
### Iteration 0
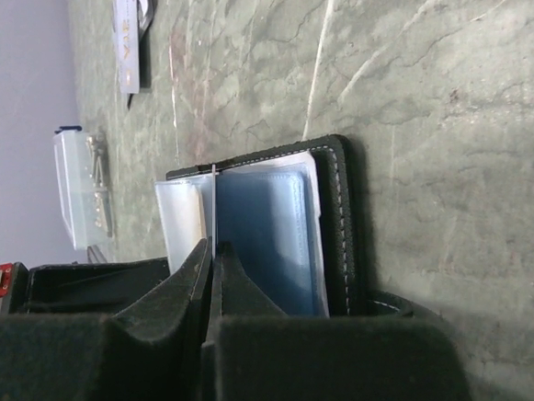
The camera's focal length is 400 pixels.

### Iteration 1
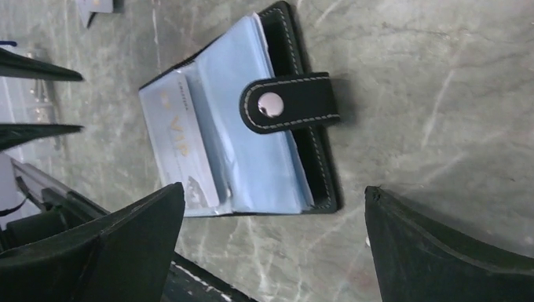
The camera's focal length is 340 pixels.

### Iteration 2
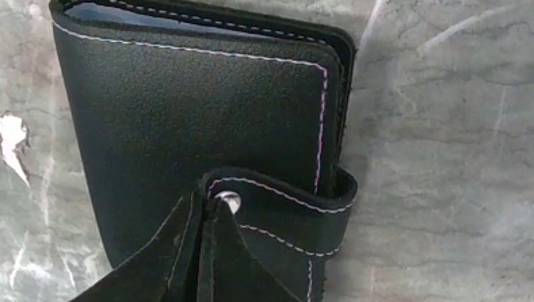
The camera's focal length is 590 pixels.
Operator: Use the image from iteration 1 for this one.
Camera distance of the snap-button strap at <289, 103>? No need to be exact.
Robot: 13 cm
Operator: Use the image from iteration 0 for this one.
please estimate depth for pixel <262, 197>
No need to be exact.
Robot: 13 cm
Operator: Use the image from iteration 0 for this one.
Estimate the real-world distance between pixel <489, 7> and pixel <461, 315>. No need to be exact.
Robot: 6 cm
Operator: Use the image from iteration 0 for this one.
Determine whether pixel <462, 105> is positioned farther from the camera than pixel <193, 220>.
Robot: Nope
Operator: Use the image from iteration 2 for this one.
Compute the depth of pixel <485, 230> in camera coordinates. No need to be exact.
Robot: 16 cm
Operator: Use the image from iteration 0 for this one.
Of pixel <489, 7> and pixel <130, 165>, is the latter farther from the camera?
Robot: Yep
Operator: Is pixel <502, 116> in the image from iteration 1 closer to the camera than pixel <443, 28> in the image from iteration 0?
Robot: Nope
